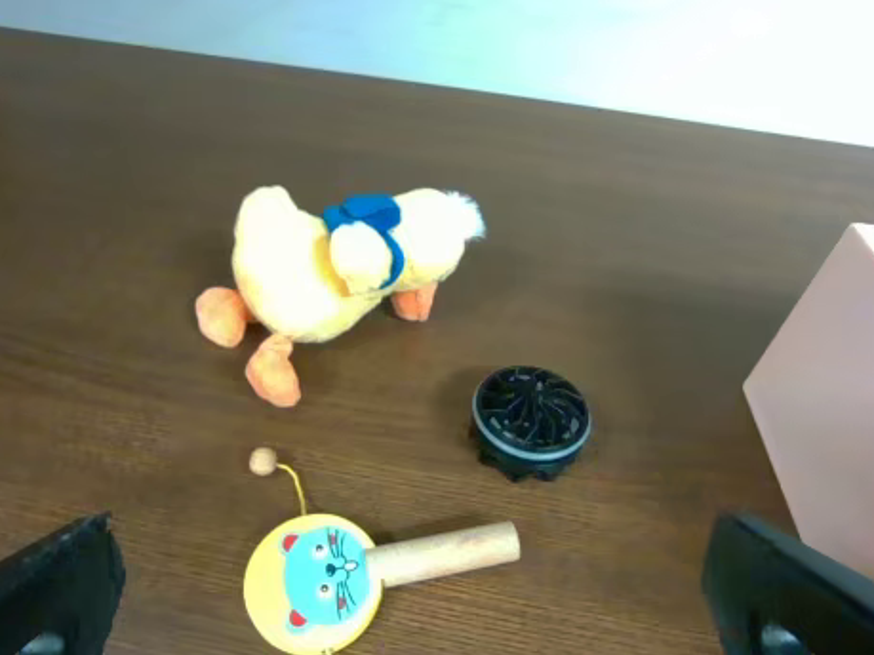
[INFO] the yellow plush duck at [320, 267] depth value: 28.0 cm
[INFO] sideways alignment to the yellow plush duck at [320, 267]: left 4.3 cm
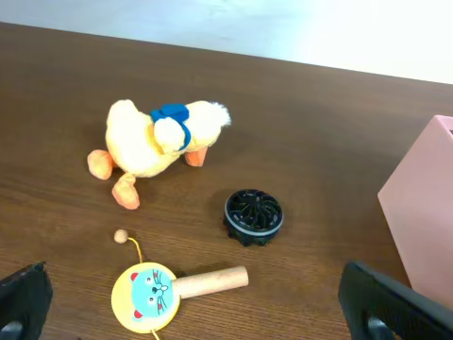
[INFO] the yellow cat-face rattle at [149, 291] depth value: 22.1 cm
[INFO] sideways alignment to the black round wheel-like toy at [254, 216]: right 5.0 cm
